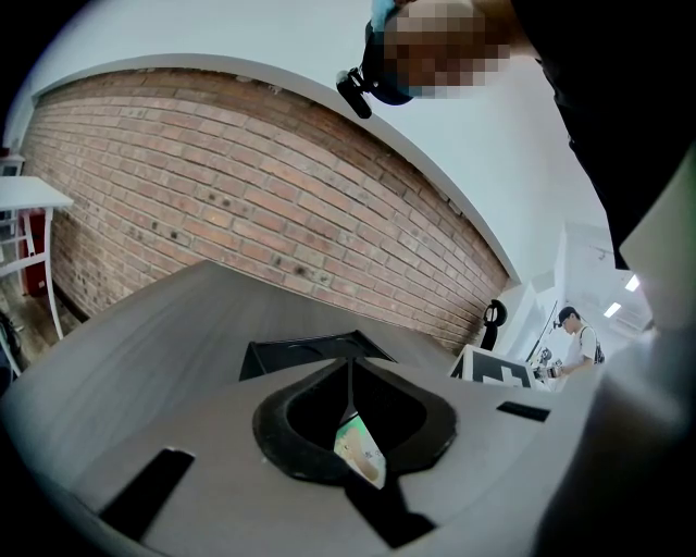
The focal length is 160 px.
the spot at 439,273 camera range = 31.6 inches
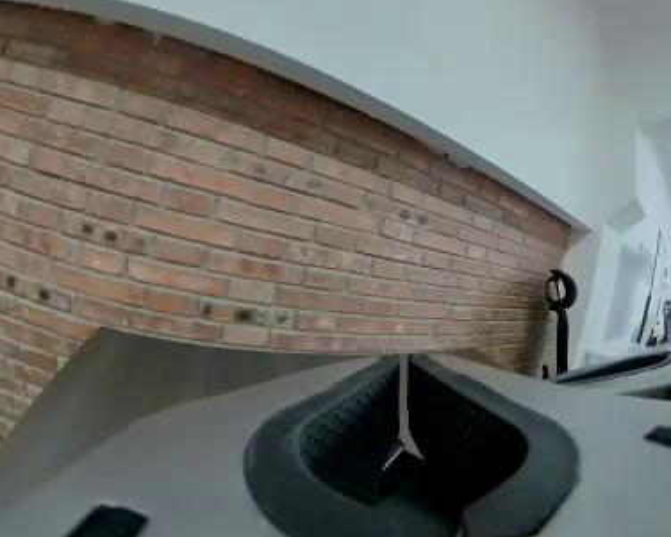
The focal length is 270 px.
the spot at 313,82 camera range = 21.1 inches
